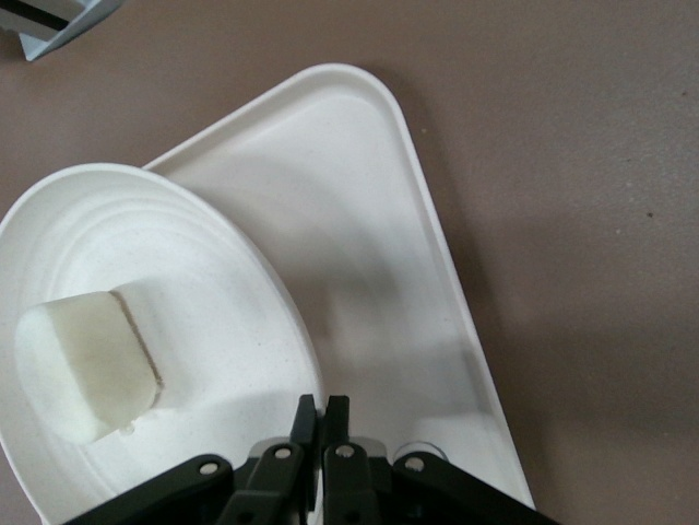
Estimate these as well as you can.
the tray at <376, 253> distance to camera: 6.7 inches
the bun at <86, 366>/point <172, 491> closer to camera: point <172, 491>
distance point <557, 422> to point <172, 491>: 5.0 inches
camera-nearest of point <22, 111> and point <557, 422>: point <557, 422>
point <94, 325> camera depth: 6.9 inches
